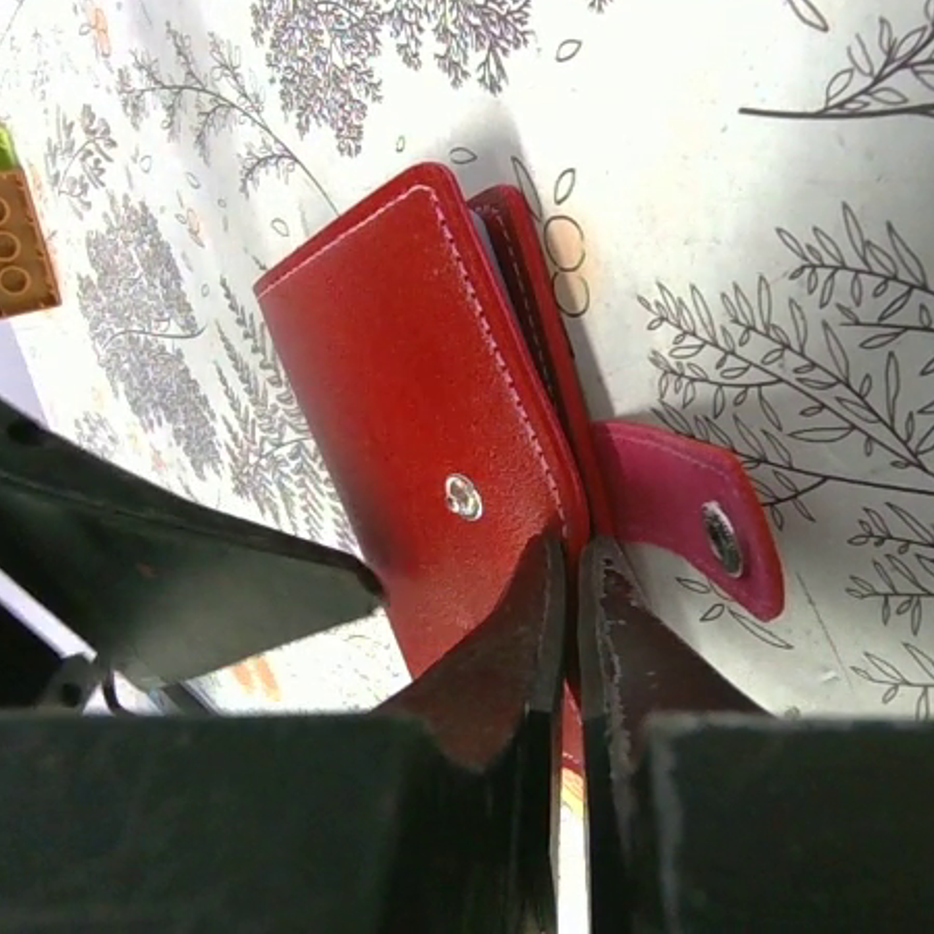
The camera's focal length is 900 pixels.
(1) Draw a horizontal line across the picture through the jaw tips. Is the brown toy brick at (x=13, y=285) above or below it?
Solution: Above.
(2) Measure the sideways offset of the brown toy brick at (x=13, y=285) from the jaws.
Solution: 26.0 centimetres to the left.
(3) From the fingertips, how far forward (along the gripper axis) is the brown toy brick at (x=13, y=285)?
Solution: Roughly 23.7 centimetres.
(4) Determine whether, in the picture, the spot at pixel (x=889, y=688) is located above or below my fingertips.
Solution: Below.
